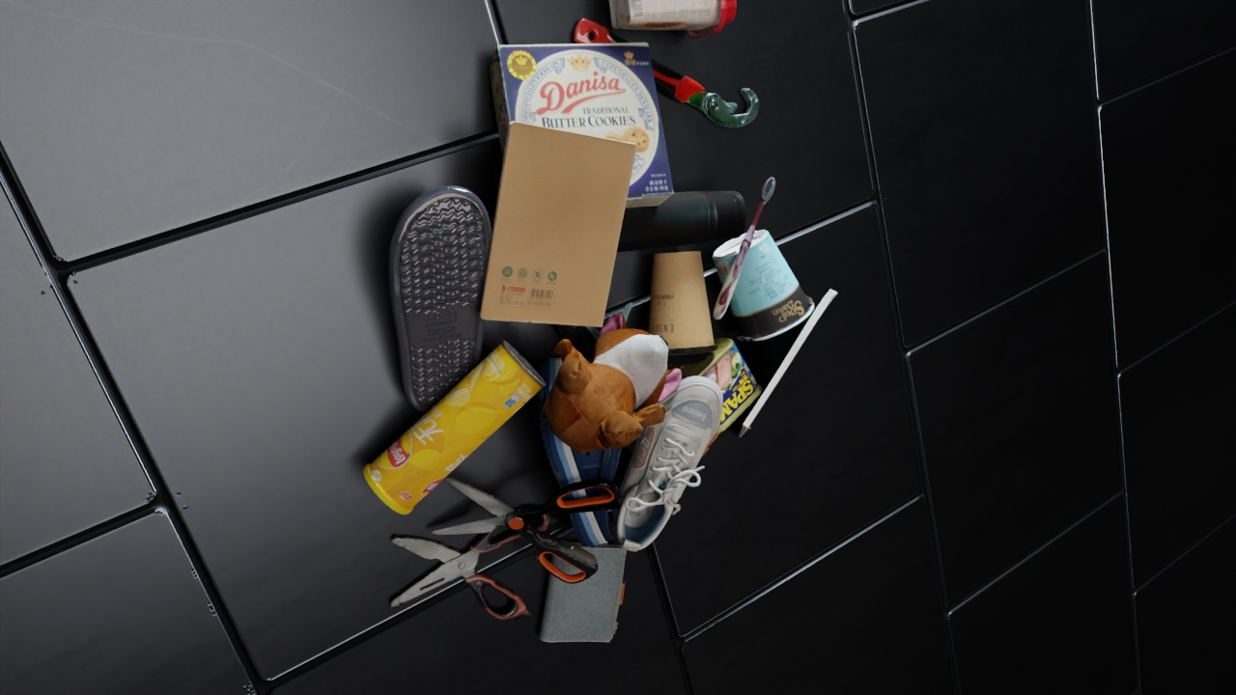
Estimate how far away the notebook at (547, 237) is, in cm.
94.7
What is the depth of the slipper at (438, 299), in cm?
96.7
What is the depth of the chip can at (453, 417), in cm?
98.2
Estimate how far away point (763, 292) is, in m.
1.101
